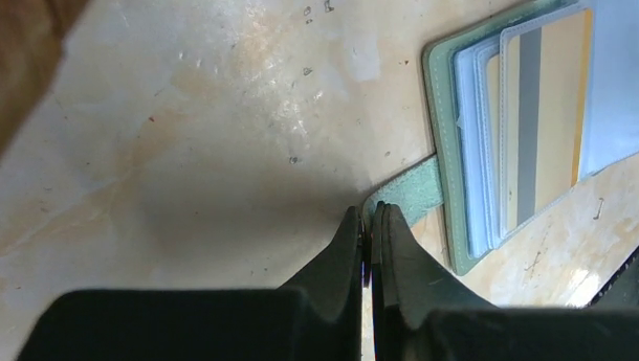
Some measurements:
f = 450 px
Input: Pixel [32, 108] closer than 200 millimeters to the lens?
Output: yes
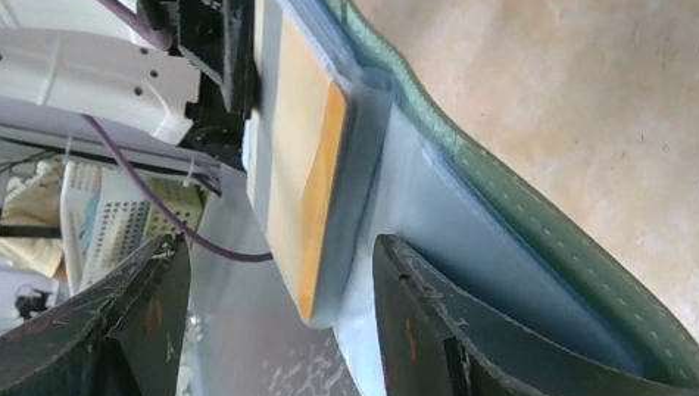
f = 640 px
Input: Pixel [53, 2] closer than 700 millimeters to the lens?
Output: yes
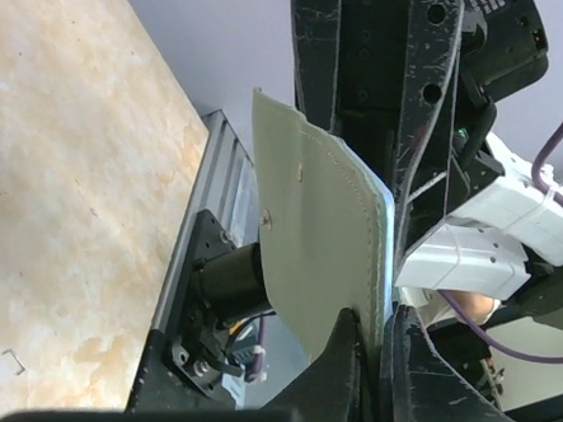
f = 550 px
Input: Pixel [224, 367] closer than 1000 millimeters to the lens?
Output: yes
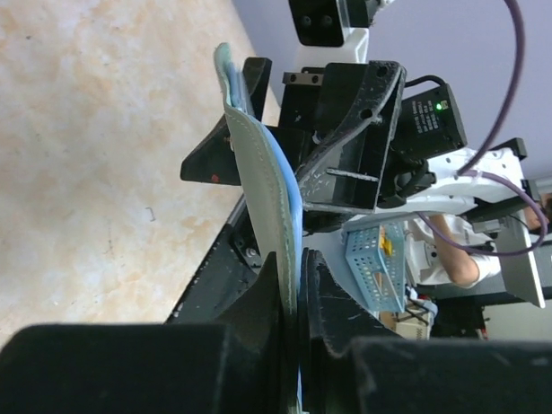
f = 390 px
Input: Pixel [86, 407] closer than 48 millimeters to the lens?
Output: yes
